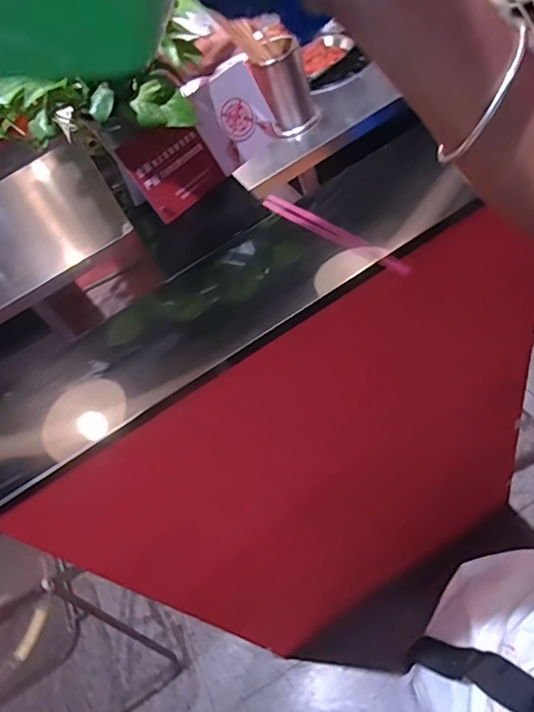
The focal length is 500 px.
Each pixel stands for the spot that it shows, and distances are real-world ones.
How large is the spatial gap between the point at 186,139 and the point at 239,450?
0.968 meters

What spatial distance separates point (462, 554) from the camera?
131.5 centimetres

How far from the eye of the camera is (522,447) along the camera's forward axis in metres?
1.412

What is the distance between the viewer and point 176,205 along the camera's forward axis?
0.604m

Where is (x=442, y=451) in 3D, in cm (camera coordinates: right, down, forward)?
(45.6, 24.7, 130.7)

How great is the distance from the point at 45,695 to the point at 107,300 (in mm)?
1509

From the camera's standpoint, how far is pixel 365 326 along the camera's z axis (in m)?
1.274

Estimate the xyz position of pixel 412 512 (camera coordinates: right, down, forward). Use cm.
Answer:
(38.9, 41.8, 134.4)

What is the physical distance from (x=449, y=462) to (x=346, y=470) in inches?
10.62

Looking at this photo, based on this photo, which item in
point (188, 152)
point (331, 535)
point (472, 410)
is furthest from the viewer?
point (331, 535)

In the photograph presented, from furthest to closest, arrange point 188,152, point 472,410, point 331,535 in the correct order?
point 331,535
point 472,410
point 188,152

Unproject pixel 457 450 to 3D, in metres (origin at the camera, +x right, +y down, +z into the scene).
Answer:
(0.489, 0.242, 1.293)

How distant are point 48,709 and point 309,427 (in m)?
1.096

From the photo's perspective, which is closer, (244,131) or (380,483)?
(244,131)

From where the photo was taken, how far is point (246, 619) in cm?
128.3

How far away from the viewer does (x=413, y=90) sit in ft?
0.769

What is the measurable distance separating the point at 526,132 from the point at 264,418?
118.8cm

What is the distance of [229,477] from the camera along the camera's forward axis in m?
1.404

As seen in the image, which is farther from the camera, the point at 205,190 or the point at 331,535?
the point at 331,535

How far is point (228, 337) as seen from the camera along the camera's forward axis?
5.175ft

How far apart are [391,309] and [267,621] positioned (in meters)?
0.852

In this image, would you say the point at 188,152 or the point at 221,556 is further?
the point at 221,556

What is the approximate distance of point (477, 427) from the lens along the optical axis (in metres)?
1.259
